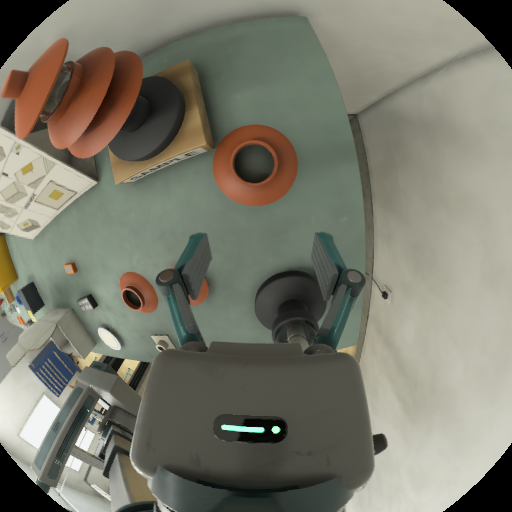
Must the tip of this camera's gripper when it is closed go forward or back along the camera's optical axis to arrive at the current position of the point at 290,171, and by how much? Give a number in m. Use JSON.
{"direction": "forward", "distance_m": 0.095}

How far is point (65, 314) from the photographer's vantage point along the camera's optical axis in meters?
0.34

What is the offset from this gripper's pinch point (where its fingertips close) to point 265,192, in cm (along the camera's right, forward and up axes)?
(0.9, 10.4, 7.9)

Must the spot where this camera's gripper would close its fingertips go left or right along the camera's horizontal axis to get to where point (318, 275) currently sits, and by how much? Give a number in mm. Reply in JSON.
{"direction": "right", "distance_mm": 39}

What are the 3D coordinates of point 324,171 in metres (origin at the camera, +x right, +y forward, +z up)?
(0.094, 0.233, 0.116)

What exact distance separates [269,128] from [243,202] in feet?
0.36

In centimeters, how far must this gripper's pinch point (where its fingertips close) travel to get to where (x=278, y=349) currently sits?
8.6

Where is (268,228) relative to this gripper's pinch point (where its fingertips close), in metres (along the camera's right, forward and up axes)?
(0.014, 0.132, 0.035)

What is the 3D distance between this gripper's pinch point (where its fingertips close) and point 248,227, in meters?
0.14

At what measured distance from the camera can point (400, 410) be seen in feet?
2.05

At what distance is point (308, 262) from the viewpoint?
11.20 inches

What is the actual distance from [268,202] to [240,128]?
0.11 m

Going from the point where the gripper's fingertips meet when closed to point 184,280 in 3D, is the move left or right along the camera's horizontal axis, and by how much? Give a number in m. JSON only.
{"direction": "left", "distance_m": 0.045}

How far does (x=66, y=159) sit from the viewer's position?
212 mm

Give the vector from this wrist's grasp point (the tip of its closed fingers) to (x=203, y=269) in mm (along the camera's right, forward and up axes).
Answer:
(-40, -8, -13)

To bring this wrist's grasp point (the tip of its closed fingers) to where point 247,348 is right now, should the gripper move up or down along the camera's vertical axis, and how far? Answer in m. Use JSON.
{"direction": "down", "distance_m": 0.035}

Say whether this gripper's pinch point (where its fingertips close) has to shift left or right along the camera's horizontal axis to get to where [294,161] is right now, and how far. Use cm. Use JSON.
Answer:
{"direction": "right", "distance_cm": 4.7}

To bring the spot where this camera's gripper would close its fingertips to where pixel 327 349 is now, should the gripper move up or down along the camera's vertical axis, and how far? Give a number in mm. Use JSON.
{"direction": "down", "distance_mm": 40}

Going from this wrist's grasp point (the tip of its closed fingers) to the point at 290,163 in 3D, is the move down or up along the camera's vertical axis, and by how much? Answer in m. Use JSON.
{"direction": "up", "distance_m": 0.117}

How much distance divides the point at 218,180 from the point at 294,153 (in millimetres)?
109
